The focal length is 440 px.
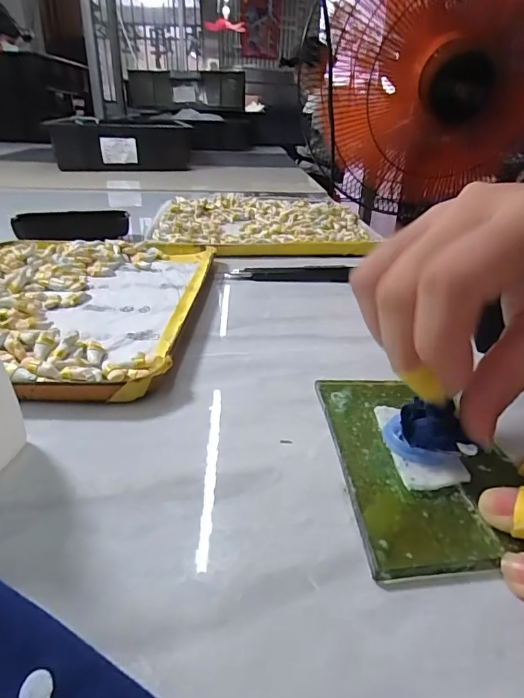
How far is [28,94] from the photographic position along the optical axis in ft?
4.98

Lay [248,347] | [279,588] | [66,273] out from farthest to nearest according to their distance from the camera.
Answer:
[66,273]
[248,347]
[279,588]

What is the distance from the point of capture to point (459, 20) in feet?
2.25

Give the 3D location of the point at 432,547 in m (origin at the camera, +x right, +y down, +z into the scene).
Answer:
(0.052, 0.061, 0.135)

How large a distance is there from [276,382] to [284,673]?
135 millimetres

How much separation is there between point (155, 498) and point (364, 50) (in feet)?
2.88

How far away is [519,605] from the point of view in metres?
0.12

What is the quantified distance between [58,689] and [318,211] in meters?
0.51

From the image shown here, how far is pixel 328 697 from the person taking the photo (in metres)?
0.10

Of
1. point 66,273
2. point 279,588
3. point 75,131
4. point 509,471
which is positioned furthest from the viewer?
point 75,131

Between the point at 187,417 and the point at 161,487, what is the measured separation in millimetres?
43

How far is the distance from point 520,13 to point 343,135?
1.016 ft

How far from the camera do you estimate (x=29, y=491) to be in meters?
0.16

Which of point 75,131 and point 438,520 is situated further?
point 75,131

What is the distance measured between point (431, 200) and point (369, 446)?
0.79 m

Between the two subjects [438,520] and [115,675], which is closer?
[115,675]

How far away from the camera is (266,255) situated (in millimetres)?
433

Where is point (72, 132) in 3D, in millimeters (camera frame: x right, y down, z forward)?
(-381, -437, 902)

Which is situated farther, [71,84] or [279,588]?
[71,84]

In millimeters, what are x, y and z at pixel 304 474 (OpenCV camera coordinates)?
(16, 48, 169)

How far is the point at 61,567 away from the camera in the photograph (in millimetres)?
134

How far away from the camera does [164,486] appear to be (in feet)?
0.54

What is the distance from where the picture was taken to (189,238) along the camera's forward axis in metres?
0.43
